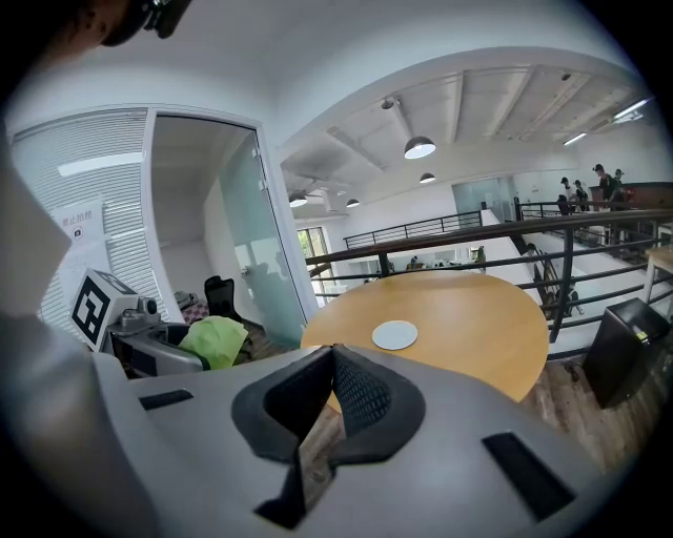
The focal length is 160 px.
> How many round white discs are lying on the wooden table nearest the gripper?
One
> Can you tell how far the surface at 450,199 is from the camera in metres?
4.91 metres.
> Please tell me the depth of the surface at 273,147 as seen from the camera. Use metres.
1.31 metres.
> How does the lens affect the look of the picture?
The wide fisheye lens bends straight lines and leaves the corners dark.
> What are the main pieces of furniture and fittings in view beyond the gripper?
Round-edged wooden table, office chair, glass door, railings, pendant lamps
